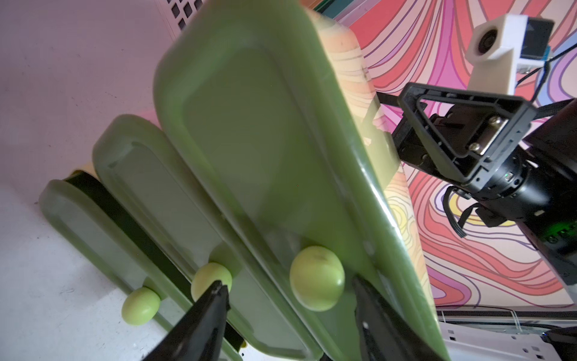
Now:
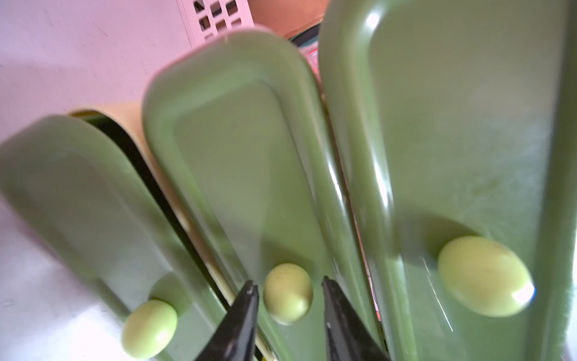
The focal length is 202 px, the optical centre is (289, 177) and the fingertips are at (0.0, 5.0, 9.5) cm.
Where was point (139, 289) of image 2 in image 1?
[137, 279]
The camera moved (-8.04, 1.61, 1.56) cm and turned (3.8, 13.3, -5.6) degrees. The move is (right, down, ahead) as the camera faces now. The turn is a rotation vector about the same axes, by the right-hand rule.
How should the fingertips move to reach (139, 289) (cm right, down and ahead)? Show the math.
In image 1: (137, 279)
Lens distortion: small
Corrected for the turn = (137, 279) rotated by (-3.8, -13.3, 5.6) degrees = (22, 304)
Disparity in x = 22 − 139 = -117 px
Pixels from centre = 22 − 289 = -267 px
Depth = (focal length × move right − pixels from centre × move ahead) / disparity = (202 × (-8.04) − (-267) × 1.56) / (-117) = (-1624.08 − (-416.52)) / (-117) = -1207.56 / (-117) = 10.3 cm
Right of the camera ≈ -7.6 cm
Down from the camera ≈ 5.4 cm
From the fingertips = (right, down, depth) − fingertips = (-7.6, 5.4, 10.3) − (0.0, 5.0, 9.5) = (-7.6, 0.4, 0.8) cm
Would closing now pinch that exact spot? no
